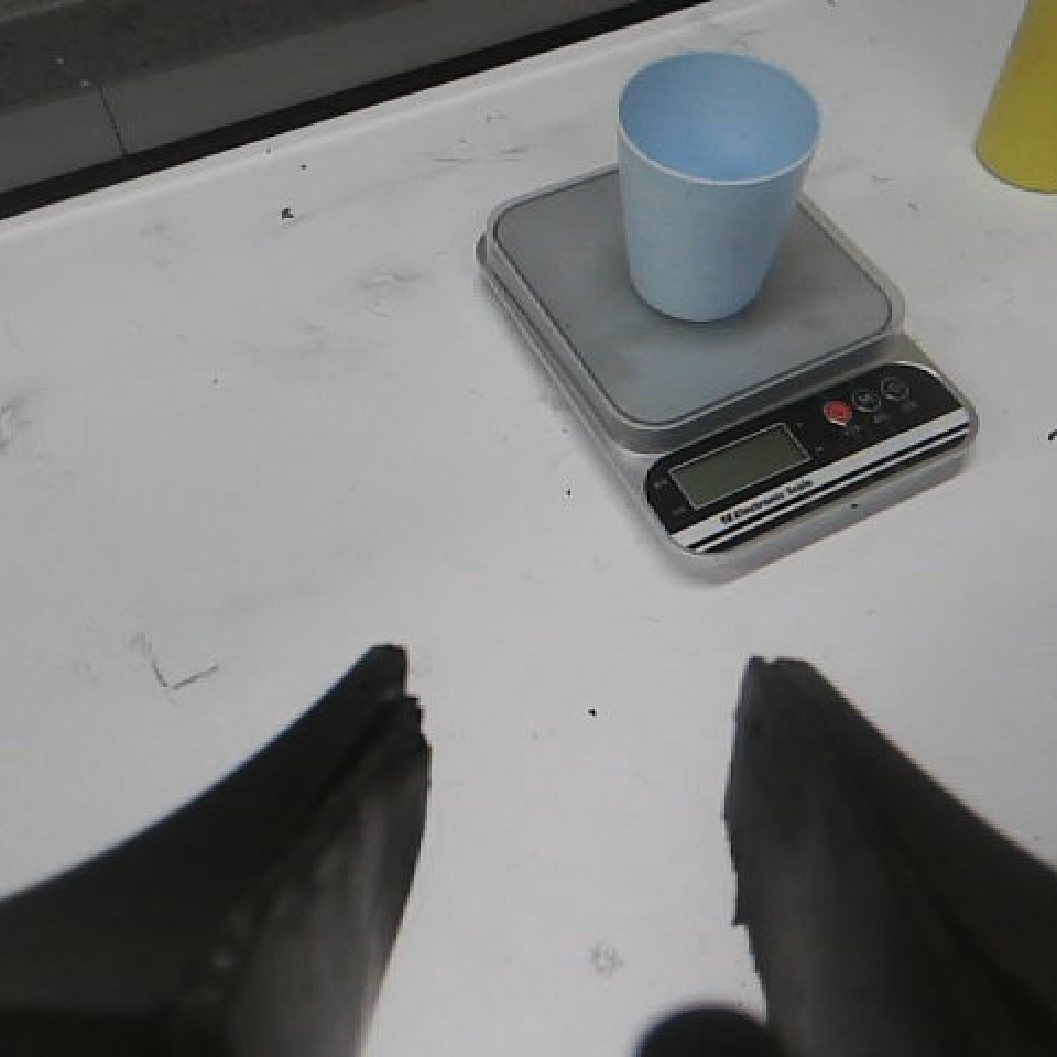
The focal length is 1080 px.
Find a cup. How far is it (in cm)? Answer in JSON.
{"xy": [718, 126], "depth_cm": 43.3}
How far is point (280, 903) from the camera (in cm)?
7.3
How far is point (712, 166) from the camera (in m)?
0.45
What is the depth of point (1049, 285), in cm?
52.0
